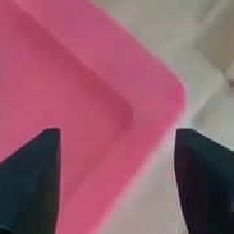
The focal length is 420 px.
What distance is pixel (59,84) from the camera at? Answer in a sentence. The camera sees pixel (59,84) at a depth of 31.4cm.
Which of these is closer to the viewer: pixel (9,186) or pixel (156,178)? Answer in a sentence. Measured from the camera, the closer of pixel (9,186) and pixel (156,178) is pixel (9,186).
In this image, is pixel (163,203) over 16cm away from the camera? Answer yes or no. yes
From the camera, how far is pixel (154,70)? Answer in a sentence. Pixel (154,70) sits 28.0cm from the camera.
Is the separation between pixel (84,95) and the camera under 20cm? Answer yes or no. no
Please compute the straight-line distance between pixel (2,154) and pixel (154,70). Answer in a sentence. The direct distance between pixel (2,154) and pixel (154,70) works out to 12.2cm.
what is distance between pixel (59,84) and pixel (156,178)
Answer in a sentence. Pixel (156,178) lies at a distance from pixel (59,84) of about 10.3cm.
